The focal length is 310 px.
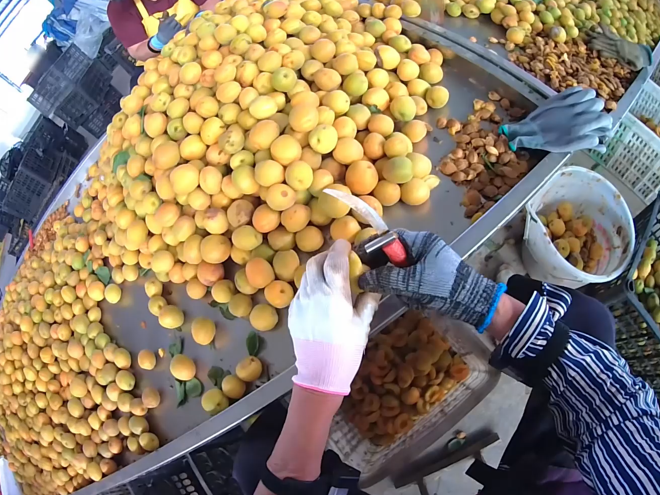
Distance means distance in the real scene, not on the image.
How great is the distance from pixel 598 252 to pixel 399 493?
0.84 meters

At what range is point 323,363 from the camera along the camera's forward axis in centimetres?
27.1

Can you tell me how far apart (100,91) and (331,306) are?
2387mm

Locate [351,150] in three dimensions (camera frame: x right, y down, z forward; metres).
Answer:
(0.033, -0.152, 0.466)

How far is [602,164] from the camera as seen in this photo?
29.35 inches

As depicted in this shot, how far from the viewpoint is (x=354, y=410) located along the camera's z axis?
706 mm

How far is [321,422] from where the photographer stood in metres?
0.27

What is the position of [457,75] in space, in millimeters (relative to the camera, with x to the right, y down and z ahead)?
(268, -363, 539)

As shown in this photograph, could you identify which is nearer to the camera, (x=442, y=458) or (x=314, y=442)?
(x=314, y=442)

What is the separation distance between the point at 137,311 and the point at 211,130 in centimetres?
43.4

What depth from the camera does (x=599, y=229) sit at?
0.59 meters

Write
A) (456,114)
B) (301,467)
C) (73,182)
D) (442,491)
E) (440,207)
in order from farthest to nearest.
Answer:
(73,182), (442,491), (456,114), (440,207), (301,467)

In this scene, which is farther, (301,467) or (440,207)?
(440,207)

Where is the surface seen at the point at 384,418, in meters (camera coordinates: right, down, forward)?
(0.134, 0.409, 0.653)

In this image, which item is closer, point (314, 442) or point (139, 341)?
point (314, 442)

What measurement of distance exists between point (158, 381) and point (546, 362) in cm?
63.6

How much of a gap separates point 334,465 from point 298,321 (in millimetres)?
175

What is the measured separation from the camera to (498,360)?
0.30 meters

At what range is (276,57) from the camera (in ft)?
1.56

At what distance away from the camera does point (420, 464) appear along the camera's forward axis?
25.38 inches

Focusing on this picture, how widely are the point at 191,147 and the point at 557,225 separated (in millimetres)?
834

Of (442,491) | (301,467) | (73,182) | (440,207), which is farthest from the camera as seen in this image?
(73,182)

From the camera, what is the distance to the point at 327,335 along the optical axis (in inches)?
10.55
